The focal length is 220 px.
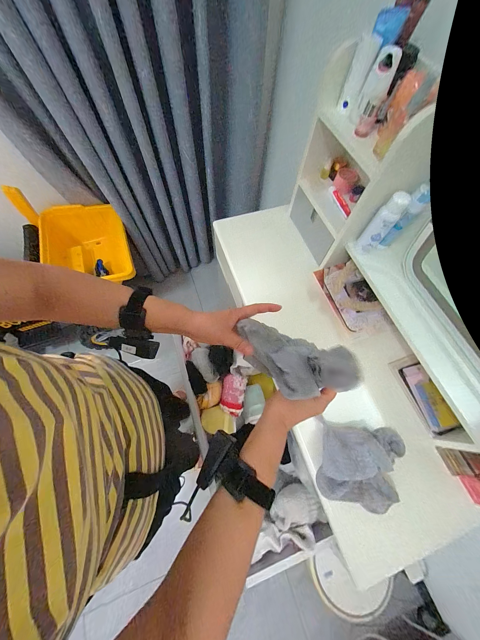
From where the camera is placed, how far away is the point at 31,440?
160 millimetres

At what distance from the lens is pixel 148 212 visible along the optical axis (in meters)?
1.073

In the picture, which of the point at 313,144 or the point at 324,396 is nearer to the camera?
the point at 324,396

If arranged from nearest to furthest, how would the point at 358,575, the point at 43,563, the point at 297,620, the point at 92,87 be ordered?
the point at 43,563
the point at 358,575
the point at 92,87
the point at 297,620

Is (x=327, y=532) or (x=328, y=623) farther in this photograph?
(x=328, y=623)

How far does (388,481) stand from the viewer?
430mm

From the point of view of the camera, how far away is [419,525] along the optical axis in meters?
0.429

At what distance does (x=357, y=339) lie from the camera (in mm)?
559

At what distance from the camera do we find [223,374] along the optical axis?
0.584 m

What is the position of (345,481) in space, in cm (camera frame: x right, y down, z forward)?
(20.5, 31.4, 42.6)

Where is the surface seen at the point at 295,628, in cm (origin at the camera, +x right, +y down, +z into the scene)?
(23.2, 127.8, 90.7)

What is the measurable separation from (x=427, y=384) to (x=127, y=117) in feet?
3.819

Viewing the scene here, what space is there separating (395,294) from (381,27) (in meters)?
0.494

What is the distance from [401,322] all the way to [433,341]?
75 mm

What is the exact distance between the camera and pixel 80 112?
685mm

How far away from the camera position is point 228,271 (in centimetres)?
80.7

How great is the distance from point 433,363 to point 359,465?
0.289m

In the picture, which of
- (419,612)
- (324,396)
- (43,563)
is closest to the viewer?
(43,563)

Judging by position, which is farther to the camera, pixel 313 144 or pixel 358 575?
pixel 313 144

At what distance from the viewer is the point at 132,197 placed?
99.4 cm

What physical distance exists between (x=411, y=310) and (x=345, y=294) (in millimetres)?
151

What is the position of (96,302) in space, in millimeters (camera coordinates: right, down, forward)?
(-209, -26, 318)

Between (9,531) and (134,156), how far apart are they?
106.4 centimetres
